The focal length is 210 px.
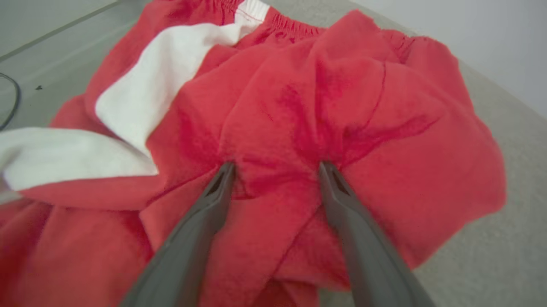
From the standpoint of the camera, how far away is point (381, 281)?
0.06 metres

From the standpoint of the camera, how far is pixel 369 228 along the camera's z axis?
0.245 ft

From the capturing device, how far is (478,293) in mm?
101

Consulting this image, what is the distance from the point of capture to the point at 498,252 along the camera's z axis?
0.11 meters

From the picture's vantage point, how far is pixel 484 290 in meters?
0.10
